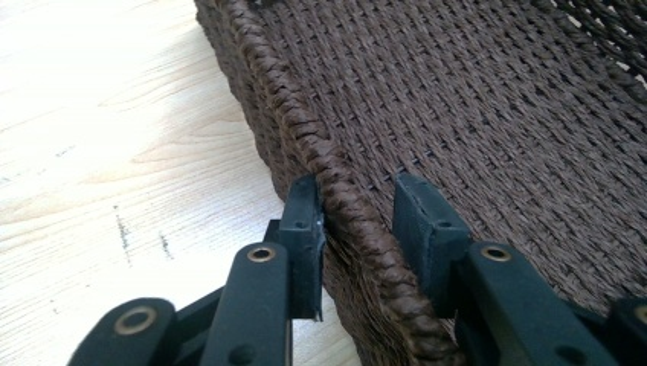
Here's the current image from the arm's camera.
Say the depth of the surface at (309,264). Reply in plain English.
77 mm.

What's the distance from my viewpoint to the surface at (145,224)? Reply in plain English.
I'd estimate 198 mm.

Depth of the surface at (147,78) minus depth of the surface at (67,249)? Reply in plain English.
Around 49 mm, I think.

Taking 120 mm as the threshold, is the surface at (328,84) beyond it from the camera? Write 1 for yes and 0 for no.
1

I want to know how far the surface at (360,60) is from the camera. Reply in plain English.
It's 236 mm away.

